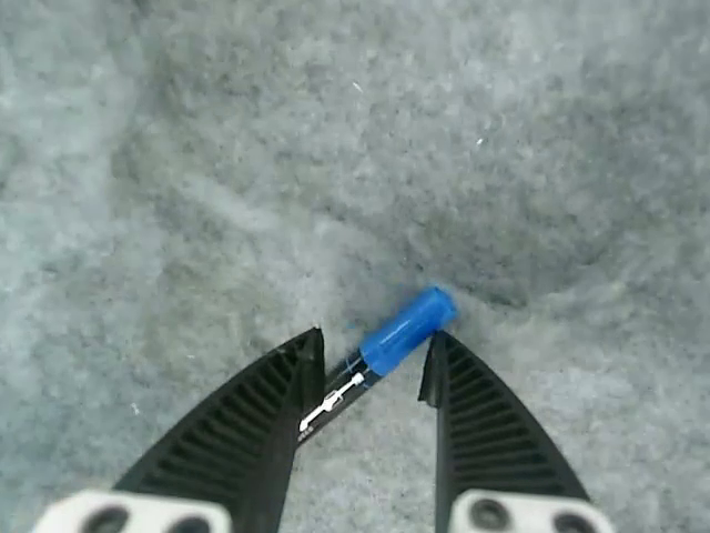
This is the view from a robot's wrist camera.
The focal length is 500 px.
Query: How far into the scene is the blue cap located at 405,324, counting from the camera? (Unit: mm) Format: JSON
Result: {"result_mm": 132}
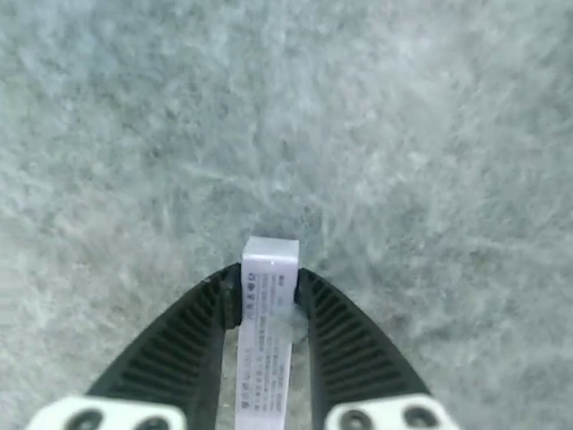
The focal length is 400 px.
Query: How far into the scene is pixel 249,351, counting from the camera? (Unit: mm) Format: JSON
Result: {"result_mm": 125}
